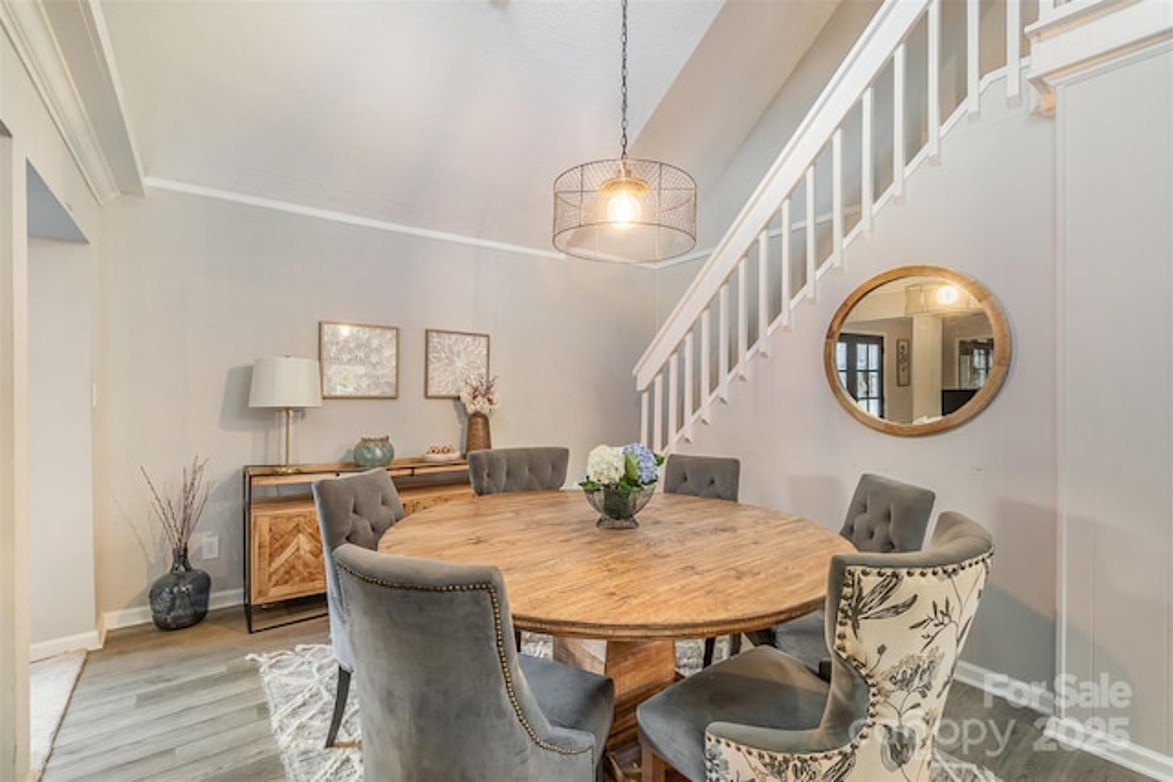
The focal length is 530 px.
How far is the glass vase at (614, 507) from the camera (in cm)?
192.9
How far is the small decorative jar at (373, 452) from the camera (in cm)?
345.7
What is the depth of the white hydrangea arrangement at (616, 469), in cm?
190.5
